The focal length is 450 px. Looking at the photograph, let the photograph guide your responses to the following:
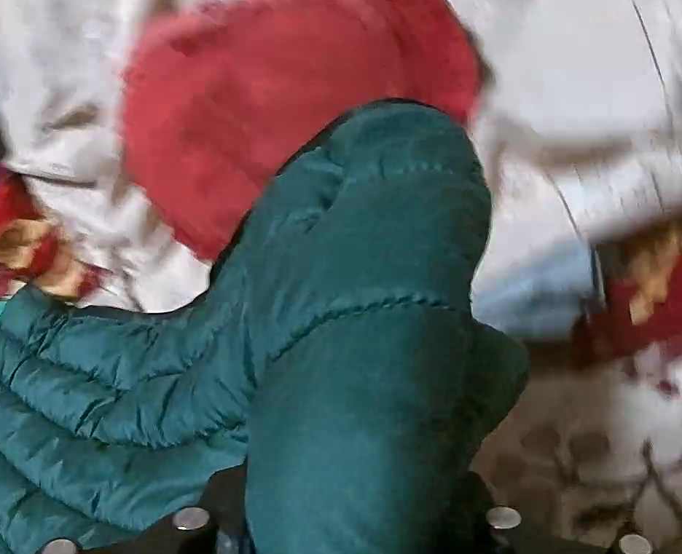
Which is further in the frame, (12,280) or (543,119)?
(12,280)

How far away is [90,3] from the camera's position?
73.5 centimetres

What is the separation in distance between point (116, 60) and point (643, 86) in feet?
2.178

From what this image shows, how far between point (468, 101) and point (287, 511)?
389 mm

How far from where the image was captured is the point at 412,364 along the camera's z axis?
7.5cm

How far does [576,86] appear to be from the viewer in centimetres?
32.4

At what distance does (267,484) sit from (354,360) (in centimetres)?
2.8

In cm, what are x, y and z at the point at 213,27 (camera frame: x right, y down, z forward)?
(-12.5, -25.1, 38.6)

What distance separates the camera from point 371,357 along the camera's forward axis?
7.7 centimetres

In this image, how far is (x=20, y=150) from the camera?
2.647 ft

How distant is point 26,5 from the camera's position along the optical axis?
0.772 metres

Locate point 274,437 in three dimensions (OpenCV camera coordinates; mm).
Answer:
(-13, 30, 81)

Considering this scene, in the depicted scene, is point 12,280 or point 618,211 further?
point 12,280

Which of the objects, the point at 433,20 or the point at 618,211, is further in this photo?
the point at 433,20

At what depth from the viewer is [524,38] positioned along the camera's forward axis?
36.6 centimetres

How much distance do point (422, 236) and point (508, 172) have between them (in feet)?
1.093

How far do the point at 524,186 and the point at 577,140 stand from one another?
7.7 centimetres

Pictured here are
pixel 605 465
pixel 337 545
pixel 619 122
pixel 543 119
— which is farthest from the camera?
pixel 543 119

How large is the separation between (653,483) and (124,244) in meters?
0.686

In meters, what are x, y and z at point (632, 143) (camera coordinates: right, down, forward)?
(0.227, -0.110, 0.290)

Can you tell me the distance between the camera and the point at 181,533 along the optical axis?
0.070 metres

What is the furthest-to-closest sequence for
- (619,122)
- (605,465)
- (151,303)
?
(151,303), (619,122), (605,465)

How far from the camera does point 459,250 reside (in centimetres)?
9.0
